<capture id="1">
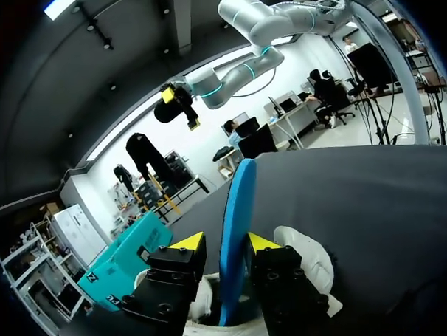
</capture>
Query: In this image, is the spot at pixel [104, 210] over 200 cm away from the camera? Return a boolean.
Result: True
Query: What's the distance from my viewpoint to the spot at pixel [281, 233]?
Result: 11 cm.
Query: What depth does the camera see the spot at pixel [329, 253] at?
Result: 16 cm.
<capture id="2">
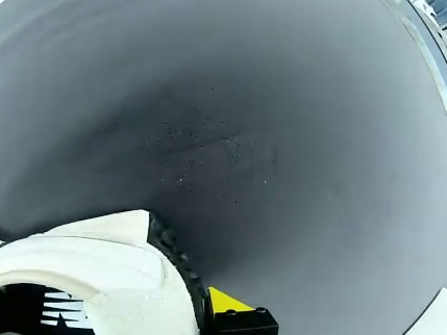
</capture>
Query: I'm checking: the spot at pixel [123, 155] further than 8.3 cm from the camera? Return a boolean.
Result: True
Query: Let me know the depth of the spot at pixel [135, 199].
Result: 13 cm.
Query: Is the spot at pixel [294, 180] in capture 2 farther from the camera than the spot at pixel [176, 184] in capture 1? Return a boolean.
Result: False
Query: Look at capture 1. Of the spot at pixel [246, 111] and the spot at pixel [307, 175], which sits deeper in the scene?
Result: The spot at pixel [246, 111].
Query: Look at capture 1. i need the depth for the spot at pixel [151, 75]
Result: 261 cm.
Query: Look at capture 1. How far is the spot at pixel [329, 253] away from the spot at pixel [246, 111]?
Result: 341 cm.
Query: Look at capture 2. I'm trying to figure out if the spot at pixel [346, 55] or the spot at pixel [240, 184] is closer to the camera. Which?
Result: The spot at pixel [240, 184].
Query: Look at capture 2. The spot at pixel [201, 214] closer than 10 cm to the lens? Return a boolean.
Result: False
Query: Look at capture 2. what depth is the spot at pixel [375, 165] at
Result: 17 cm.
